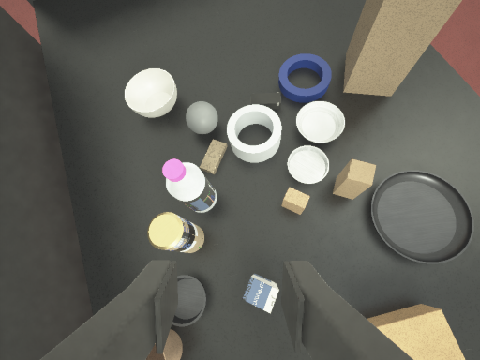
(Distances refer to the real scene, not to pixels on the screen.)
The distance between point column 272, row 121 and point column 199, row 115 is 14.3 cm.
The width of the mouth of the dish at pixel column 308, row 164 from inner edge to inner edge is 7.4 cm.
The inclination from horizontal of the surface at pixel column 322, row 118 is 1 deg.
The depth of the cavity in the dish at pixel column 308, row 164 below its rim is 1.3 cm.
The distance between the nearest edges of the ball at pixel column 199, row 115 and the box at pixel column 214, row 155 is 1.5 cm.
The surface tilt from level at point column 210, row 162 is 1 deg.
